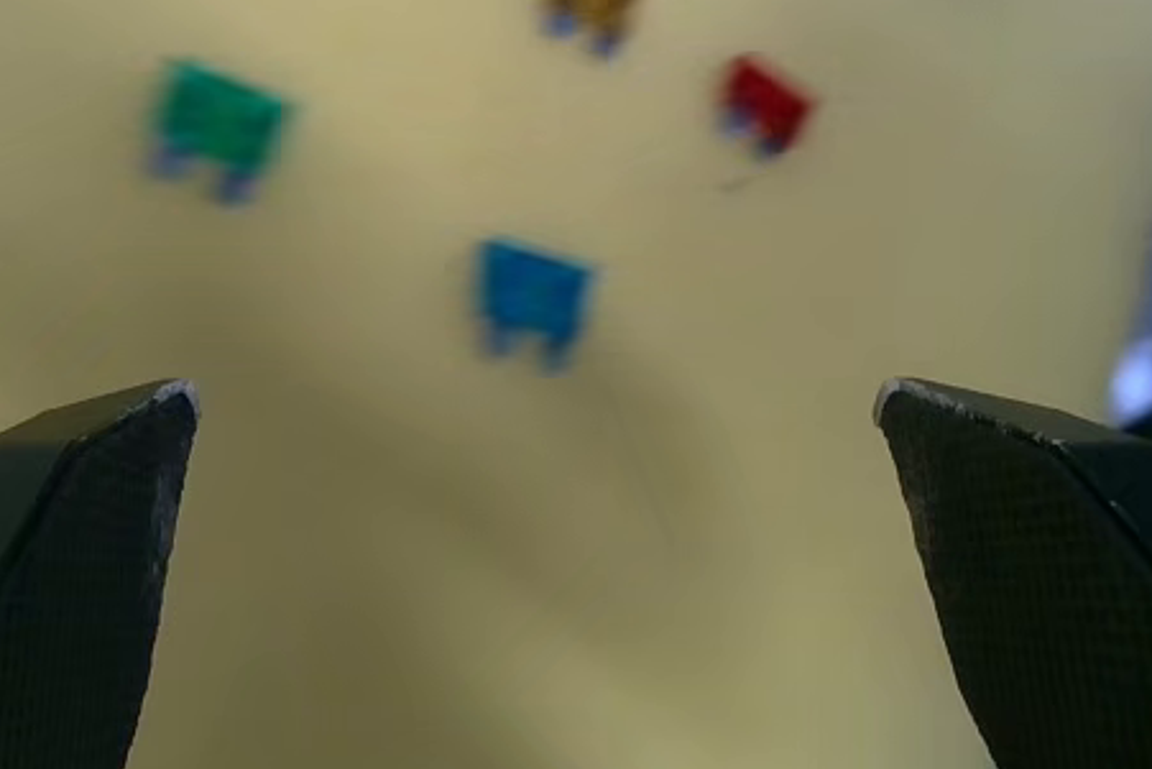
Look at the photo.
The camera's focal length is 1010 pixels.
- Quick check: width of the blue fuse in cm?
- 1.9 centimetres
